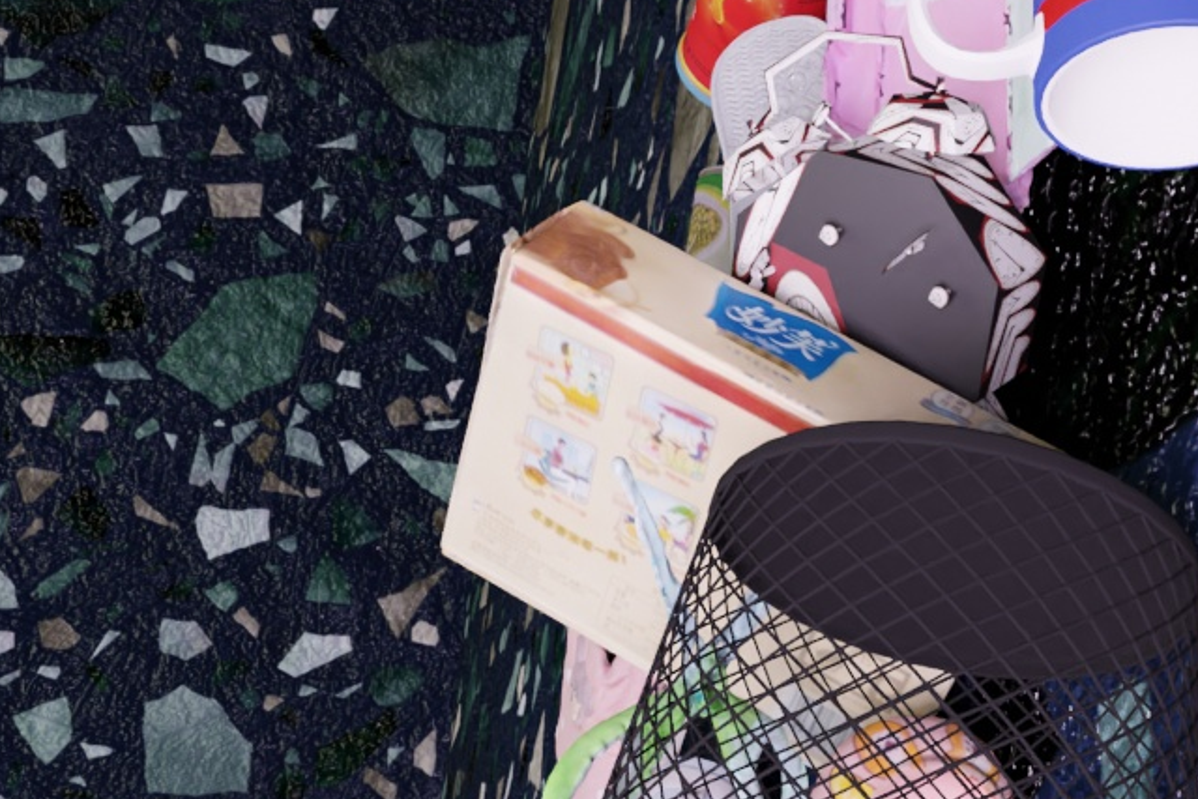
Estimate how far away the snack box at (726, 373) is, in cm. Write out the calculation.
Edge pixels: (572, 204), (1028, 440)
Actual size: about 19.3 cm
Size in pixels = sqrt((1028 - 572)^2 + (440 - 204)^2) = 513 px
Focal length: about 1720 px
Distance = focal length * actual size / size in pixels = 1720 * 19.3 / 513 = 64.7 cm
